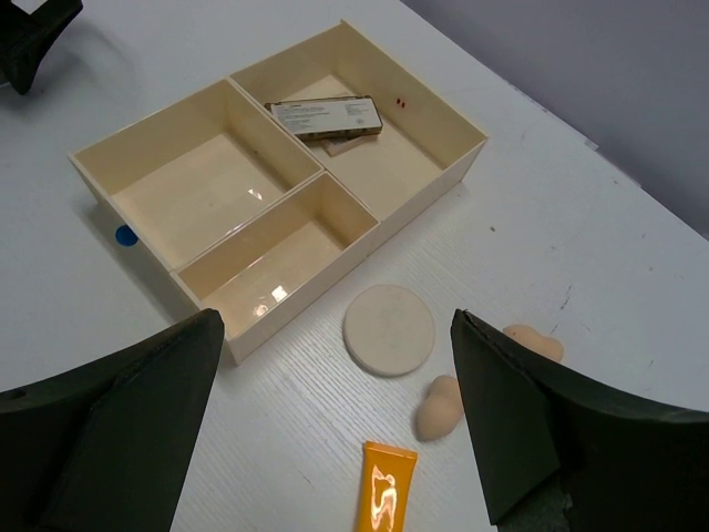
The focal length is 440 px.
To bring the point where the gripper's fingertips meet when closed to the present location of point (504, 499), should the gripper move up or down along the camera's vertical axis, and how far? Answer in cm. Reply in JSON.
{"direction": "down", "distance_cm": 3.6}

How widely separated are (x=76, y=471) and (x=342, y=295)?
1.179 ft

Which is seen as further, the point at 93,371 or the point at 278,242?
the point at 278,242

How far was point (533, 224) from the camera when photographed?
50.7 cm

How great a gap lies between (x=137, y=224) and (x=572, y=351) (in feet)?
1.50

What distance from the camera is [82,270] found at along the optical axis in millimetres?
398

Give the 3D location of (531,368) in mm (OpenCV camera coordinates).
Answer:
(38, 21, 94)

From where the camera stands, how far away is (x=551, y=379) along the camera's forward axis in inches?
3.44

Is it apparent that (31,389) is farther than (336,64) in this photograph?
No

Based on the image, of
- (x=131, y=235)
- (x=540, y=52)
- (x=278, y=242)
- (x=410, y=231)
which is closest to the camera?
(x=131, y=235)

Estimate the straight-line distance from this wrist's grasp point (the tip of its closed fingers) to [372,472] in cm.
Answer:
25.6

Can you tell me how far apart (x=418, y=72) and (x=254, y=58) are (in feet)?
0.72

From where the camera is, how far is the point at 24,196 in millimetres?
421

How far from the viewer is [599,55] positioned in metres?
0.54

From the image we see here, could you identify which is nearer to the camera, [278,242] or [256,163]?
[278,242]

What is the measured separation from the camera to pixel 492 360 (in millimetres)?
109

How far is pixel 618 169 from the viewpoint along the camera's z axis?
1.965 ft

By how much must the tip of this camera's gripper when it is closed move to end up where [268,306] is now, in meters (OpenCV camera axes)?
(-0.075, 0.015, 0.261)

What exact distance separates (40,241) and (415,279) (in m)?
0.36

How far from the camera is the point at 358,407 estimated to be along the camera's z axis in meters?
0.38

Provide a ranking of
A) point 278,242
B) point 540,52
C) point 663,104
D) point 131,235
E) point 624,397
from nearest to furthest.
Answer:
point 624,397
point 131,235
point 278,242
point 663,104
point 540,52

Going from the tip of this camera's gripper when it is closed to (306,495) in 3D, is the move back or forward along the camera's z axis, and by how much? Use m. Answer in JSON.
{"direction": "forward", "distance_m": 0.198}

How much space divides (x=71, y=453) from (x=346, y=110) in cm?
48.4

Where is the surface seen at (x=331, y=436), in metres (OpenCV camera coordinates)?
(-0.020, 0.140, 0.370)

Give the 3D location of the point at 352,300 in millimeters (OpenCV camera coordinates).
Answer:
(-2, 27, 419)

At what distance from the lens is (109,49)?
522mm

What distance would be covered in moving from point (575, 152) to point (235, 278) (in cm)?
46.7
